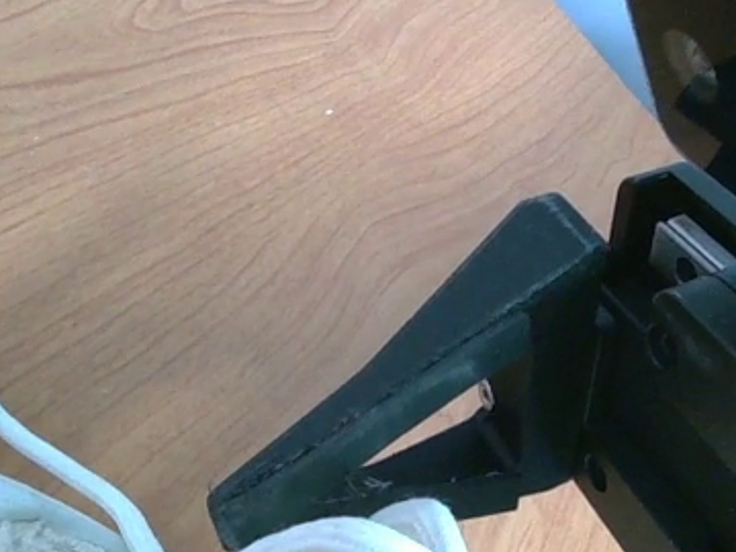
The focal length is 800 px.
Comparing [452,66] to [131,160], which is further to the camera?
[452,66]

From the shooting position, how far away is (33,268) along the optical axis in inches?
9.33

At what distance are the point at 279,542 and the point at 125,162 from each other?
0.198 m

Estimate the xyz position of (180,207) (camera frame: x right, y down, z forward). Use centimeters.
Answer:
(-6.2, -2.2, 27.8)

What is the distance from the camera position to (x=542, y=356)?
0.137m

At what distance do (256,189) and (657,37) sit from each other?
217 mm

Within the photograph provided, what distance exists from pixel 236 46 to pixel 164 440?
17.4cm

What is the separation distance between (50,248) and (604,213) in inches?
11.84

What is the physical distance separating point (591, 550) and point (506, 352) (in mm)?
209

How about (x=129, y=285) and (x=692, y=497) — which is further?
(x=129, y=285)

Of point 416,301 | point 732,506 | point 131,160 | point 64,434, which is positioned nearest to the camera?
point 732,506

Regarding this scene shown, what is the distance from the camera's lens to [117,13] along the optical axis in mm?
309

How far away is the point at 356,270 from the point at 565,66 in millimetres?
270

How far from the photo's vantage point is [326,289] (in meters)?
0.296

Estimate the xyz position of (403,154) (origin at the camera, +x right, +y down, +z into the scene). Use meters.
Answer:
(0.017, -0.053, 0.364)

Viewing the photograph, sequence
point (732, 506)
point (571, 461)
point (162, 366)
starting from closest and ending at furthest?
point (732, 506), point (571, 461), point (162, 366)

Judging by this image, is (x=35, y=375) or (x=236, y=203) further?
(x=236, y=203)

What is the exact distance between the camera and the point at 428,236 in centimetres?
34.4

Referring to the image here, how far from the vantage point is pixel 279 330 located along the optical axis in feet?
0.899

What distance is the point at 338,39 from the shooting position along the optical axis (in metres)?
0.379

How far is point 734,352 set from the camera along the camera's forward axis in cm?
10.8

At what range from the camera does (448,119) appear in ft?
1.310

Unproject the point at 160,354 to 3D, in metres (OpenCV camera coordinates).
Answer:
(-0.061, 0.024, 0.244)
